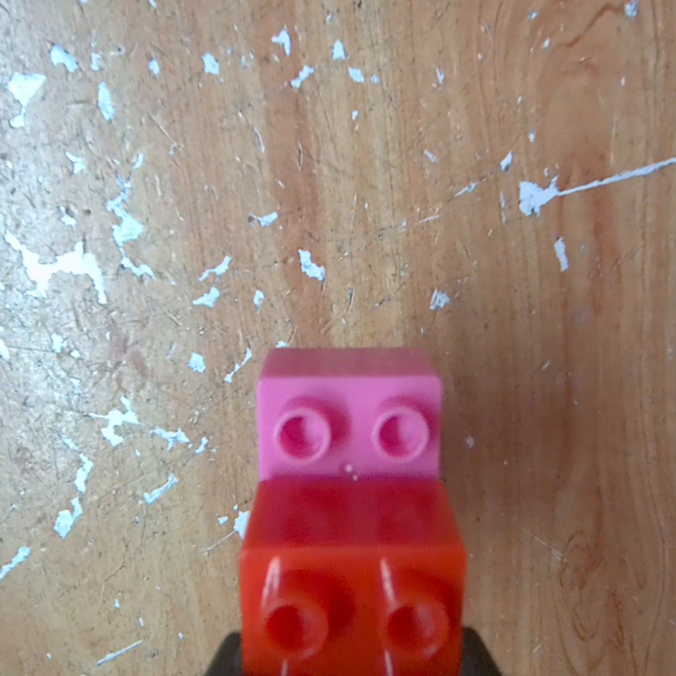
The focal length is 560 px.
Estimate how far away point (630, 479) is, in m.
0.209
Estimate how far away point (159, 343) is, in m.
0.189
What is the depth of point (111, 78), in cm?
17.0
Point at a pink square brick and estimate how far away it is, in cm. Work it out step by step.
Pixel: (348, 405)
Edges: (257, 414), (440, 414)
Span in pixels = 440 − 257 = 183 px
Physical span ≈ 2.9 cm
Depth = focal length × physical span ÷ span in pixels = 560 × 2.9 ÷ 183 = 8.9 cm
